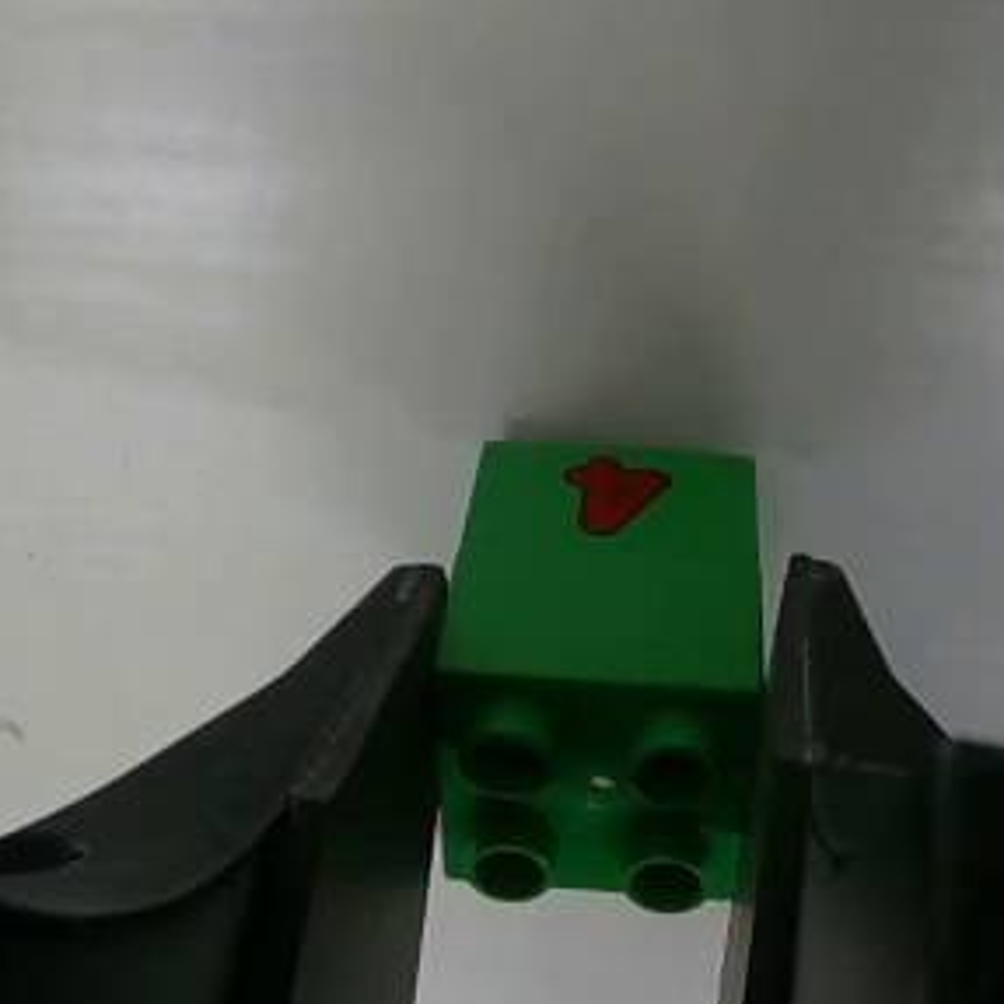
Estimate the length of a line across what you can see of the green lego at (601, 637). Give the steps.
Real size ~ 4.8 cm
Endpoints: (586, 885), (614, 449)
Apparent size = sqrt((614 - 586)**2 + (885 - 449)**2) = 437 px
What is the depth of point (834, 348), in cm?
15.5
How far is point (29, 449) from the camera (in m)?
0.169
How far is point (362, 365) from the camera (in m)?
0.160
